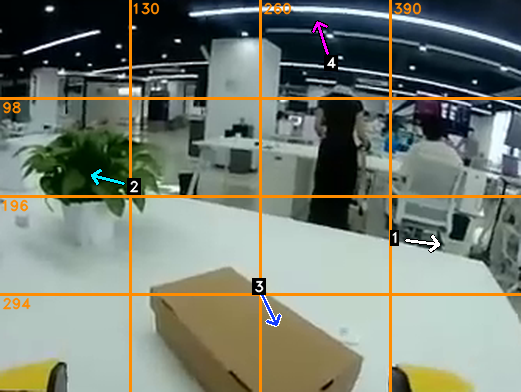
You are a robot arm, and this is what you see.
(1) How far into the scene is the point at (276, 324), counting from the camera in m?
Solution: 0.43 m
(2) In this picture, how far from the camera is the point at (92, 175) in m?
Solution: 0.71 m
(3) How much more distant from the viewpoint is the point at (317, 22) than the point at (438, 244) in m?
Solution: 2.20 m
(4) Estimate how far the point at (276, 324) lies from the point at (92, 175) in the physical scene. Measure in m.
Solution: 0.56 m
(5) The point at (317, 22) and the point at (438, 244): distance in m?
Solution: 3.81 m
